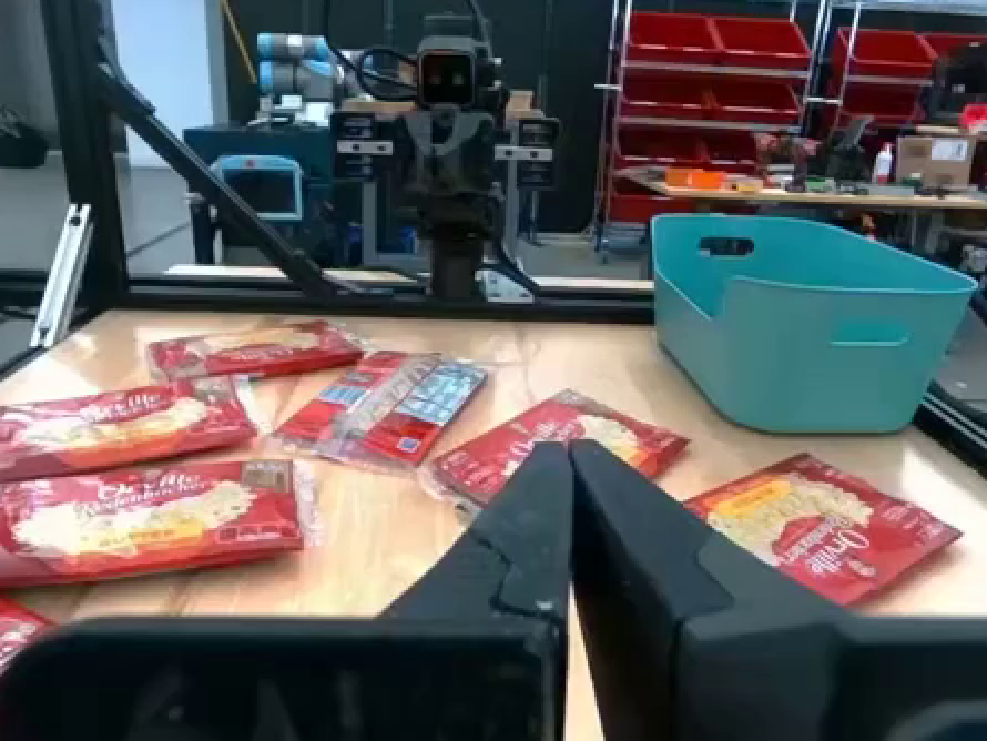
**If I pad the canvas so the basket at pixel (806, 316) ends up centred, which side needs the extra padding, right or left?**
right

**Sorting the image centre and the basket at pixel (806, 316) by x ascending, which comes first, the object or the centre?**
the centre

